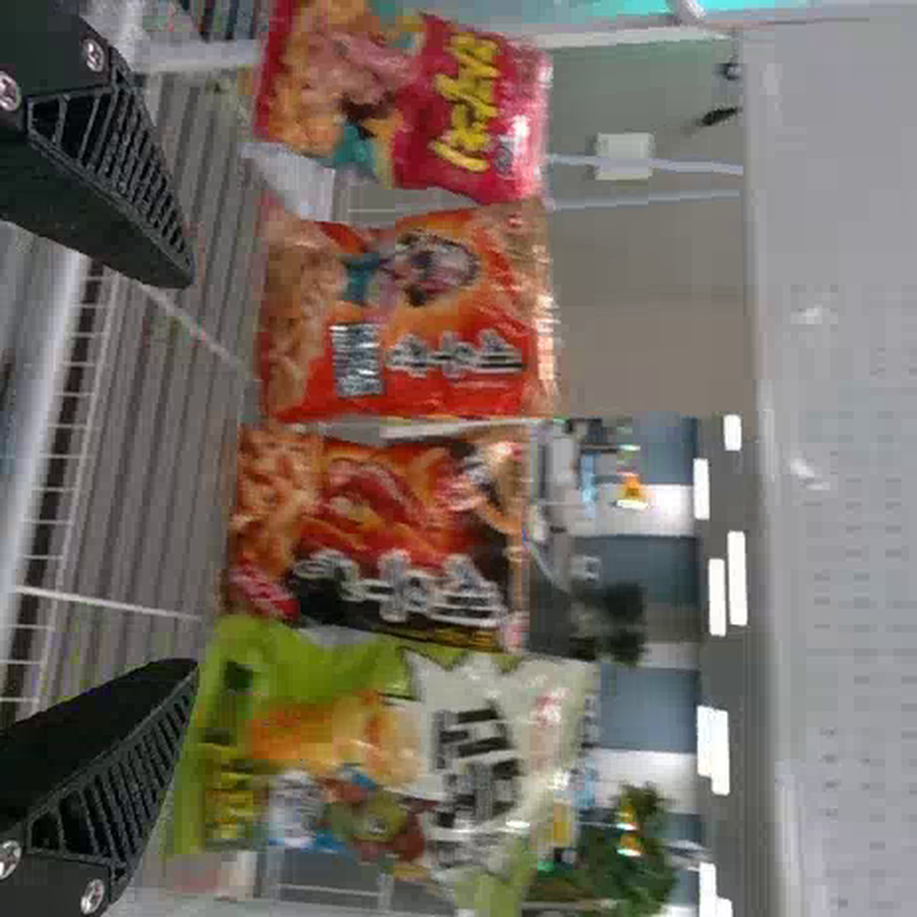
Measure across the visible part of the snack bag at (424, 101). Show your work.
Actual size ≈ 21.5 cm
Edges: (261, 65), (543, 128)
Size in pixels = √((543 - 261)² + (128 - 65)²) = 289 px
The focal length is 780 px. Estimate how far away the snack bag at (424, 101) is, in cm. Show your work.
Distance = focal length × actual size / size in pixels = 780 × 21.5 / 289 = 58.0 cm
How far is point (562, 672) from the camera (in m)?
0.490
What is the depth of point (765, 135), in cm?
60.0
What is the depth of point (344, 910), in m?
0.496
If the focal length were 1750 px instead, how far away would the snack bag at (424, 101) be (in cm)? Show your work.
Distance = focal length × actual size / size in pixels = 1750 × 21.5 / 289 = 130.2 cm
